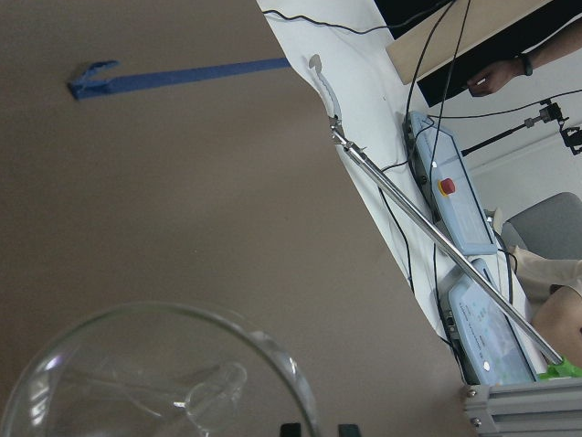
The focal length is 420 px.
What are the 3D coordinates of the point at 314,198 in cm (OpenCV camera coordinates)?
(2.0, -1.6, 35.1)

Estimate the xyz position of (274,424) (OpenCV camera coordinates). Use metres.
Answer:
(-0.009, 0.117, 0.240)

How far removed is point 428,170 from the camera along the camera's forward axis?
76.1 cm

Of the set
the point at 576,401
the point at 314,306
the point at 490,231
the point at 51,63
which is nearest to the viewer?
the point at 51,63

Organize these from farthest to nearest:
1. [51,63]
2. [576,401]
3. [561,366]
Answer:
[561,366] → [576,401] → [51,63]

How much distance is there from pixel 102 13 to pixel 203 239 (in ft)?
0.492

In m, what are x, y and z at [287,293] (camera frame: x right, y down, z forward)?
(-0.002, 0.051, 0.290)

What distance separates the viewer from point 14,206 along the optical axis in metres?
0.185

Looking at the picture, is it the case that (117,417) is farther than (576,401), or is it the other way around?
(576,401)

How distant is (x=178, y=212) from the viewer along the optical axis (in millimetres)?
248

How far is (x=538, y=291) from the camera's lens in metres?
1.135

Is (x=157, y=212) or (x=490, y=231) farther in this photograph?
(x=490, y=231)

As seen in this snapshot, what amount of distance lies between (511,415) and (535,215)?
1451mm

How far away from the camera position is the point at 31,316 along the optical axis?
175 millimetres

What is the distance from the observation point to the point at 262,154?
12.68 inches

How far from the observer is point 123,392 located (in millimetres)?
190

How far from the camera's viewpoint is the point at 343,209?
37.6 cm

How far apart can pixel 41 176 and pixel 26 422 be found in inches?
4.14

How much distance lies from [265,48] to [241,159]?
0.128 metres

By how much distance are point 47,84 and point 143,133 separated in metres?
0.053

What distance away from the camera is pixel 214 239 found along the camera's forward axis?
26.0 cm

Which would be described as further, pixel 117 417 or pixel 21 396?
pixel 117 417

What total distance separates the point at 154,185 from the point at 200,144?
5.0 cm
